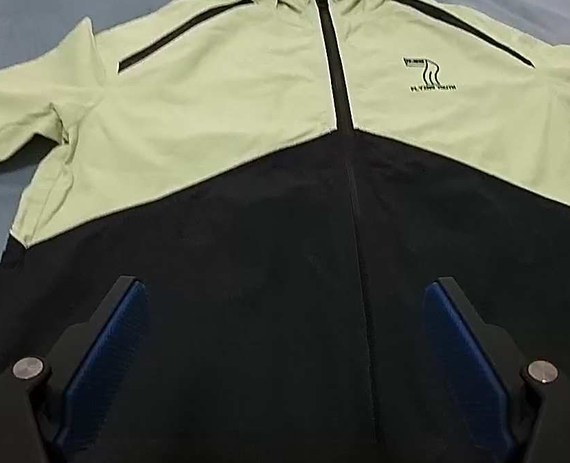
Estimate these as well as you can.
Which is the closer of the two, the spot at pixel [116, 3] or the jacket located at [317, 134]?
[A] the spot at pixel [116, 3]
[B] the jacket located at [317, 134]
B
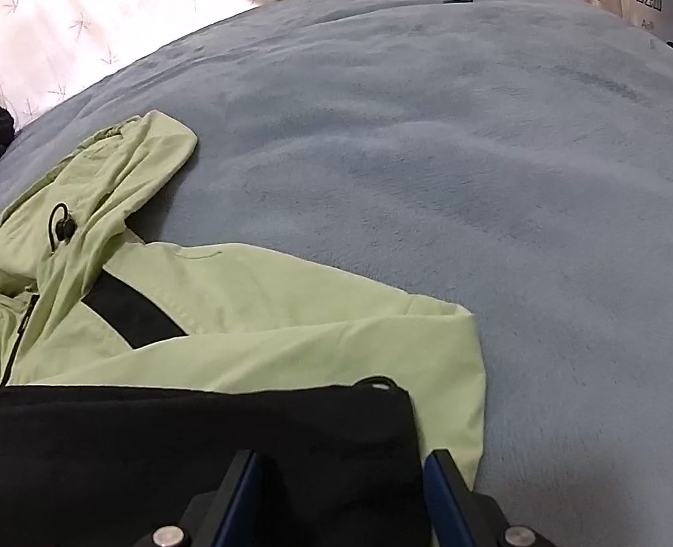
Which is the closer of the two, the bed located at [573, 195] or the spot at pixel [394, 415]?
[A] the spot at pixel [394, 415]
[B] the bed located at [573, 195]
A
